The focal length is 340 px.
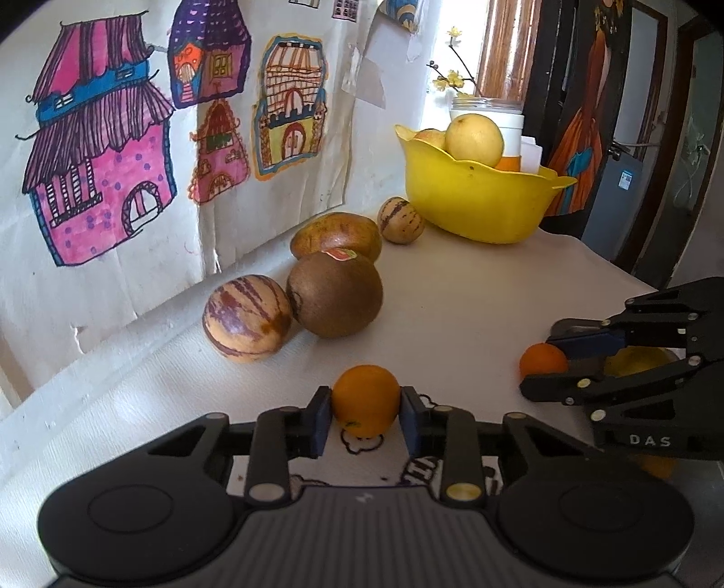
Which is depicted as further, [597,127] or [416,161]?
[597,127]

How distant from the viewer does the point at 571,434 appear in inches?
6.68

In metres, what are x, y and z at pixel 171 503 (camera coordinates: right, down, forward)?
(-0.038, 0.038, 0.051)

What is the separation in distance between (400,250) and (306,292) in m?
0.157

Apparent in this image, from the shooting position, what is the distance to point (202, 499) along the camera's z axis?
0.054 m

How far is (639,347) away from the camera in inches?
6.73

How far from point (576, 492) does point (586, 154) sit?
1.160m

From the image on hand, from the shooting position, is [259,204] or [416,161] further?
[416,161]

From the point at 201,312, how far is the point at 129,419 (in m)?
0.088

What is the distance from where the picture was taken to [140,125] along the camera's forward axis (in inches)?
4.39

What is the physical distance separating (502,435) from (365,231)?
0.617 ft

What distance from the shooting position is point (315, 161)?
0.833 ft

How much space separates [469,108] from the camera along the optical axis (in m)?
0.287

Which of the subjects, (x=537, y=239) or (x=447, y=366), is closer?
(x=447, y=366)

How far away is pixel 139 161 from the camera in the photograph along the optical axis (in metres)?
0.120

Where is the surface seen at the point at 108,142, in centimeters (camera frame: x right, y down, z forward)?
(-11.3, -7.6, 10.1)

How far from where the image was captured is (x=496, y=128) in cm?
25.8

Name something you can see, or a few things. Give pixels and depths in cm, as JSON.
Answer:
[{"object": "small round orange fruit", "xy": [365, 400], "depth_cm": 13.4}, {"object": "white printed tablecloth", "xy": [475, 294], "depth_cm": 27.8}, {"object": "brownish-yellow oval fruit", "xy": [336, 235], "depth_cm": 24.0}, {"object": "pale yellow round fruit", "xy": [474, 139], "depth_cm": 25.7}, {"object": "smaller striped fruit", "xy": [401, 220], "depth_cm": 31.1}]
